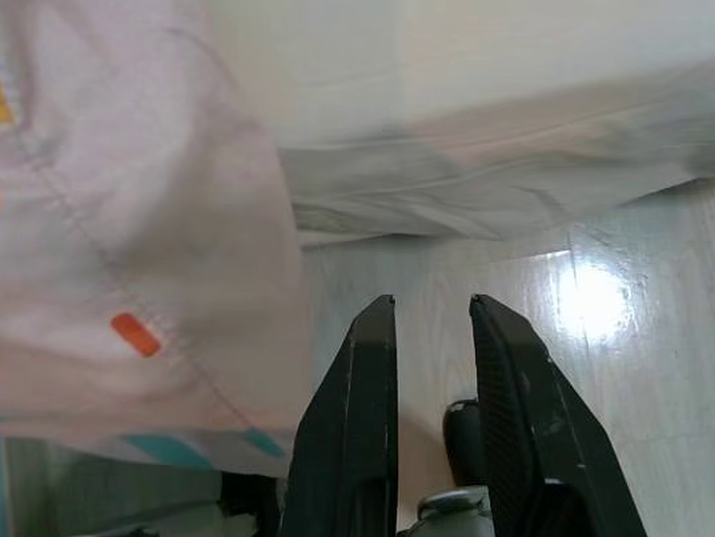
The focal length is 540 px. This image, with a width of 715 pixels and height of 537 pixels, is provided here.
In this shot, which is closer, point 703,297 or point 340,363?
point 340,363

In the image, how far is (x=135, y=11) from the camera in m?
0.14

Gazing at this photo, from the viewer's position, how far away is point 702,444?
550mm

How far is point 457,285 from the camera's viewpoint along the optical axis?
60.7 cm

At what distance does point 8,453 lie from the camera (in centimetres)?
66.5

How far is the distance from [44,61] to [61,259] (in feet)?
0.15

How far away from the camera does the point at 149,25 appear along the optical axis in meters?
0.14

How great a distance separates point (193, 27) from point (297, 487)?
136 mm

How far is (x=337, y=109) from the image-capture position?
0.20 m

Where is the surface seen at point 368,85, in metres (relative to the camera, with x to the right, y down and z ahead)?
(0.004, -0.068, 0.199)

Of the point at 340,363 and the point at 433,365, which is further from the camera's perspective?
the point at 433,365

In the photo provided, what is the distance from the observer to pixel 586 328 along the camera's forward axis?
586mm

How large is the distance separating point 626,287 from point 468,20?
47.6 cm

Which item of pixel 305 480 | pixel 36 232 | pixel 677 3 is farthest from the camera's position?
pixel 677 3

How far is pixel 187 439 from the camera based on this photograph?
7.55 inches

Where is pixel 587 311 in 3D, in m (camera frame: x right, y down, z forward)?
(0.257, 0.048, 0.586)
